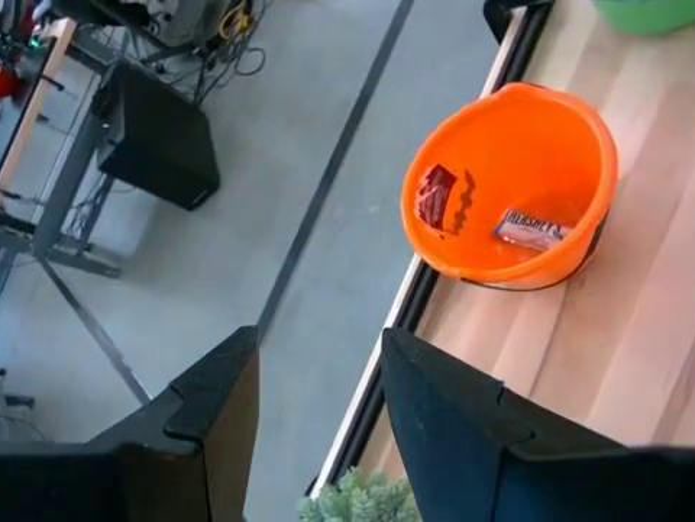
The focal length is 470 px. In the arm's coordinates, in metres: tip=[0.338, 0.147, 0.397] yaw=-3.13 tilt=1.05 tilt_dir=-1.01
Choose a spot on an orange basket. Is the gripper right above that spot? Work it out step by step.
Orange basket: pixel (513, 189)
Where the gripper would land: (629, 461)
Gap right in the picture ≈ -0.018 m
Gap up in the picture ≈ 0.258 m
Picture right, in the arm's axes = (cos(yaw), sin(yaw)) = (cos(-3.13), sin(-3.13)) = (-1.000, -0.012)
Picture up, in the arm's axes = (-sin(yaw), cos(yaw)) = (0.012, -1.000)
Move = gap right · picture right + gap up · picture up = -0.018 · (-1.000, -0.012) + 0.258 · (0.012, -1.000) = (0.021, -0.258) m
New position = tip + move = (0.338, 0.147) + (0.021, -0.258) = (0.359, -0.111) m
Length of the move = √(0.021² + (-0.258)²) = 0.259 m
Lined up (within 0.02 m)? 0.259 ≥ 0.02, so no
